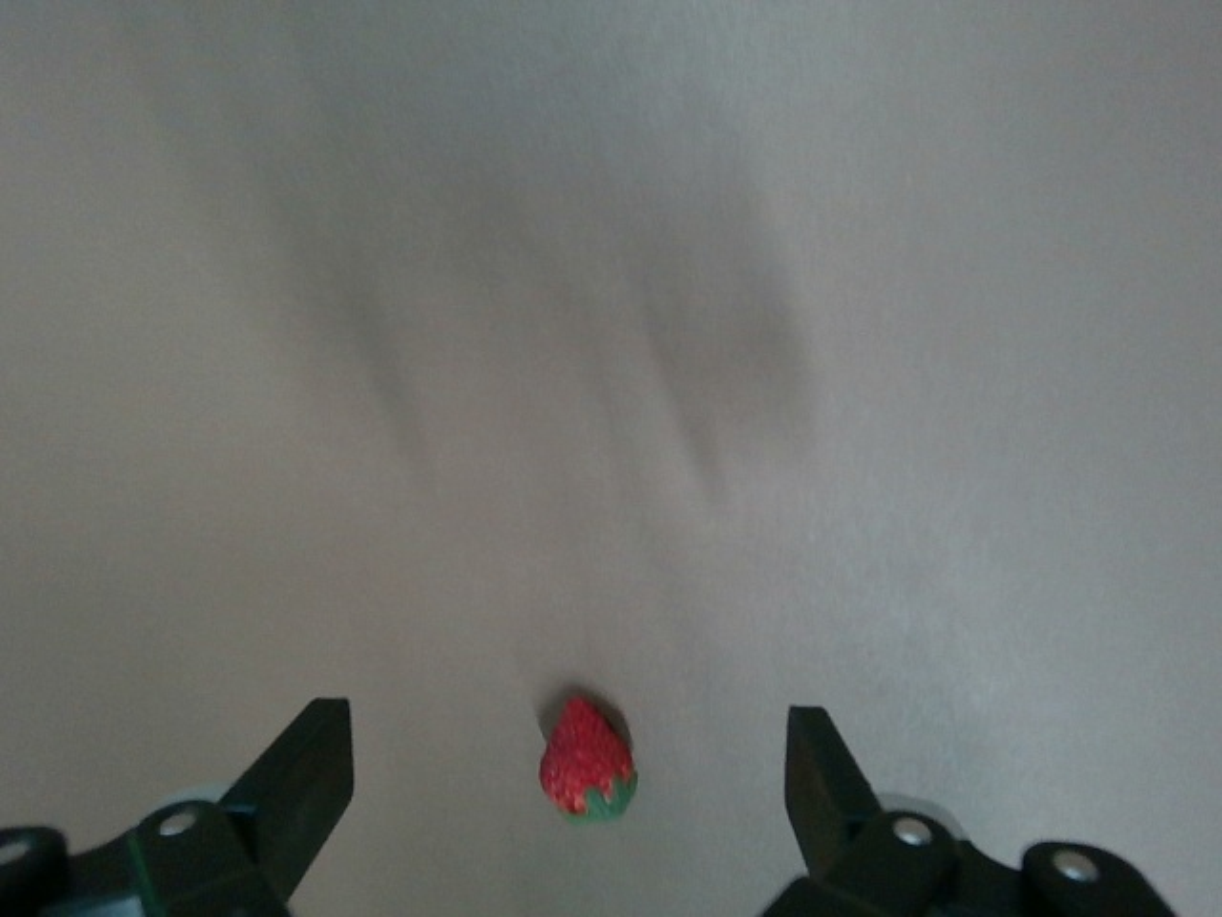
Q: Measured side to side, is the red strawberry larger than 0.064 m?
A: no
Q: Tell me how far into the scene the red strawberry sits, measured from the camera.
A: It's 0.247 m away.
